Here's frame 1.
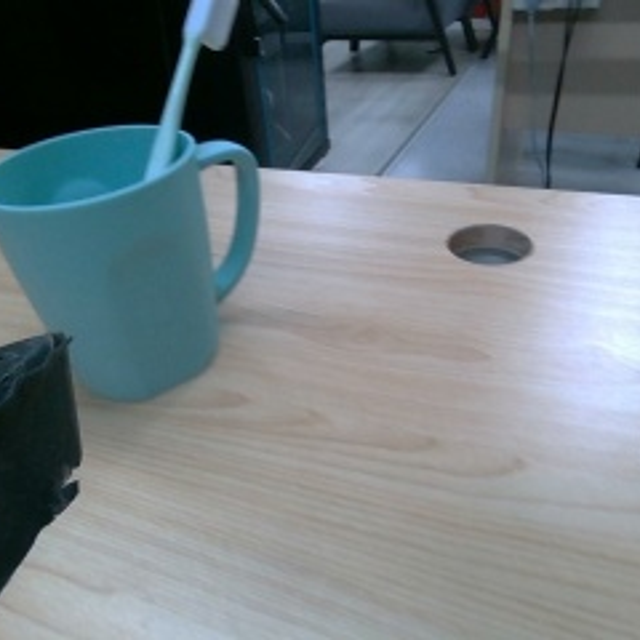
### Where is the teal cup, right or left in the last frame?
Left.

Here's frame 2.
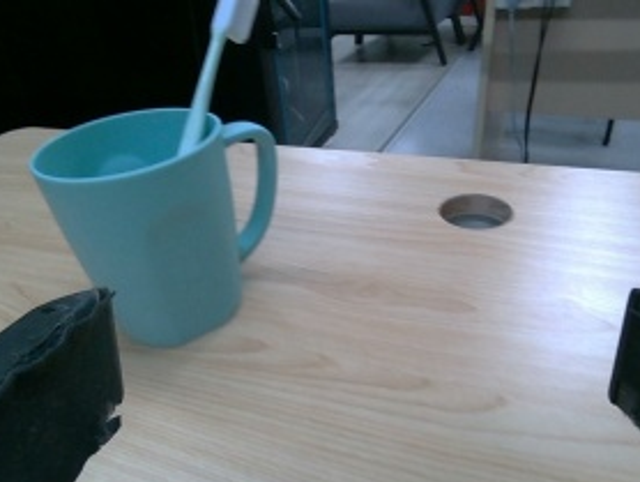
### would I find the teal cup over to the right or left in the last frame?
Left.

